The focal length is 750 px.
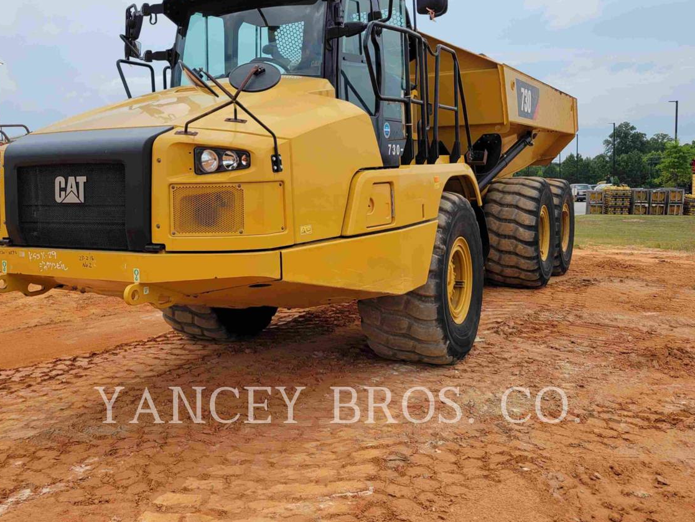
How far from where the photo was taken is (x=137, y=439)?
418 centimetres

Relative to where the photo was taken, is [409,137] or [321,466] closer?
[321,466]

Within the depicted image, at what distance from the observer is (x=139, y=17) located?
559 centimetres

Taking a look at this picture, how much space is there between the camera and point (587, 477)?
3.57m

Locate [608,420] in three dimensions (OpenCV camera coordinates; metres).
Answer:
(1.50, 0.91, 4.39)

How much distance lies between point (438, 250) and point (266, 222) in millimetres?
1807

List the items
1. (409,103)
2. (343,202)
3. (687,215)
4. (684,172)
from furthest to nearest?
1. (684,172)
2. (687,215)
3. (409,103)
4. (343,202)

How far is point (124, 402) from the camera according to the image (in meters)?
4.86

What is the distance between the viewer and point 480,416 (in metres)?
4.41

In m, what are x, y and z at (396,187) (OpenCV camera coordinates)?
(0.31, -0.47, 4.76)

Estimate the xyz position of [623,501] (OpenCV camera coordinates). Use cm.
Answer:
(120, 105, 336)

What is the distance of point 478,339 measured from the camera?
640cm

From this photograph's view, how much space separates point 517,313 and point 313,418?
361 cm

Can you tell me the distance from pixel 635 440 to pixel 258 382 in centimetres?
245

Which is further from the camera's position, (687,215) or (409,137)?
(687,215)

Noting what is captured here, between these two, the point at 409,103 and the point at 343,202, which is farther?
the point at 409,103

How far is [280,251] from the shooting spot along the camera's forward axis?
386 cm

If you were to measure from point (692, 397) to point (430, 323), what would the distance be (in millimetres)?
1690

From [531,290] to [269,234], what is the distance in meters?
5.79

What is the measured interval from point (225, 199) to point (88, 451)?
61.2 inches

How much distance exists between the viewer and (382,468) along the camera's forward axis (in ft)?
11.9

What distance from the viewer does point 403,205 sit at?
484 cm

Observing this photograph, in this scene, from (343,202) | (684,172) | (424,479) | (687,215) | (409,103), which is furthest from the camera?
(684,172)
